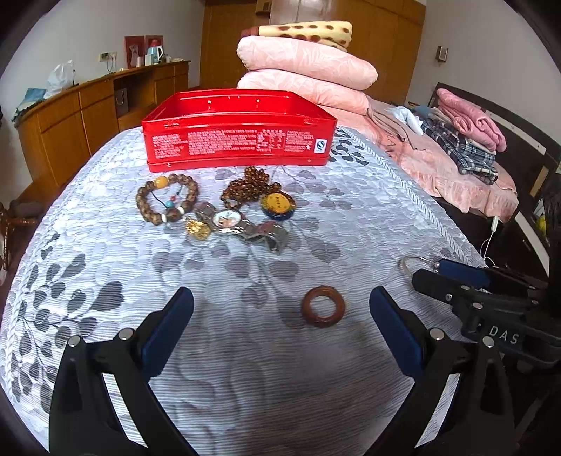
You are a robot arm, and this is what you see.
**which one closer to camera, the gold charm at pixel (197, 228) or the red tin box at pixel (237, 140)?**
Should be the gold charm.

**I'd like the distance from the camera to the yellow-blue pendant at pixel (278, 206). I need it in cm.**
It's 20.0 cm away.

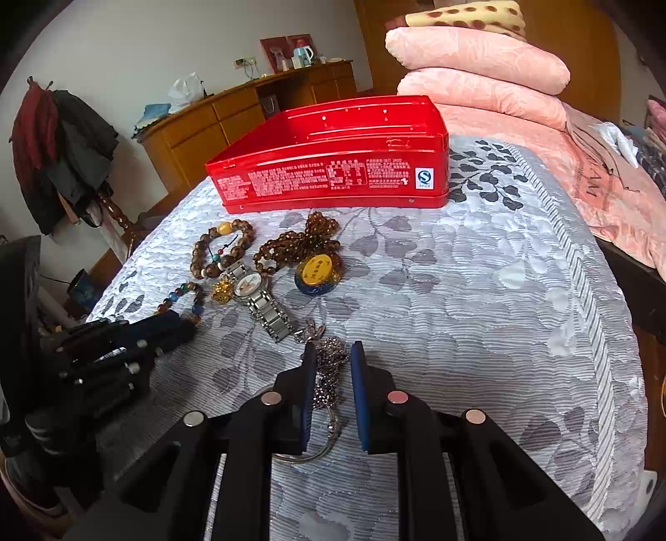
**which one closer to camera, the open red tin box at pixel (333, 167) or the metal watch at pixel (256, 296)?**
Should be the metal watch.

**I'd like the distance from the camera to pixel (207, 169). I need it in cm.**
It's 23.3 cm away.

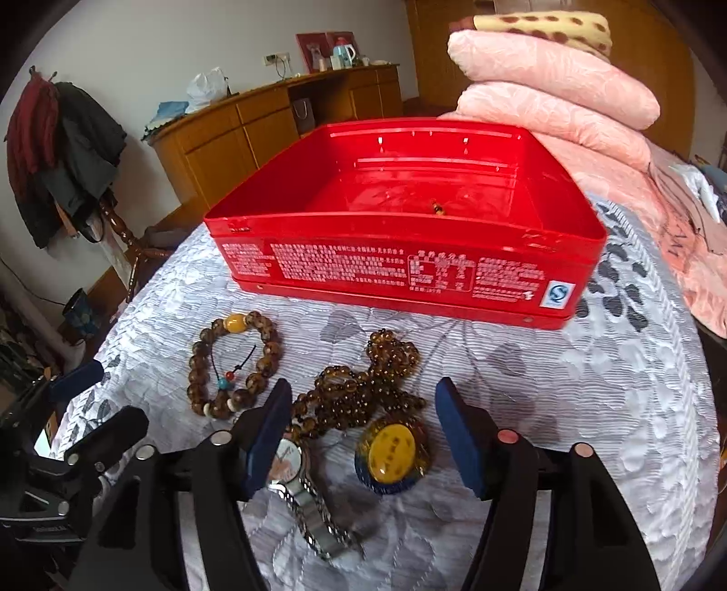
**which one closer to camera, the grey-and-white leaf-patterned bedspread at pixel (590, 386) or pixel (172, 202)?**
Should be the grey-and-white leaf-patterned bedspread at pixel (590, 386).

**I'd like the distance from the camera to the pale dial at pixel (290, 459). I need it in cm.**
It's 11.5 cm away.

